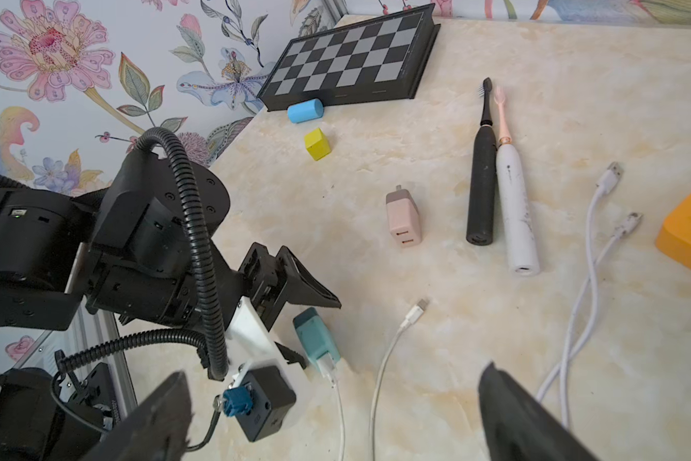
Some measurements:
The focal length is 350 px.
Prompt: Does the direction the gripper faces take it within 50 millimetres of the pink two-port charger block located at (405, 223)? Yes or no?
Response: No

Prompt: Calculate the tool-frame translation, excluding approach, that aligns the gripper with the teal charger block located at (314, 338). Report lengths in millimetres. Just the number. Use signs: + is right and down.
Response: -24, 173

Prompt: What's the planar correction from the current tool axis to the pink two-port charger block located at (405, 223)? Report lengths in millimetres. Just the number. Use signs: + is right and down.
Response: 67, 93

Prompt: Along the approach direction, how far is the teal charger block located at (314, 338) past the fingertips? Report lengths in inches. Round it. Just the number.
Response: 7

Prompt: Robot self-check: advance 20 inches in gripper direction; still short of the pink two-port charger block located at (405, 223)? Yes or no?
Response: No

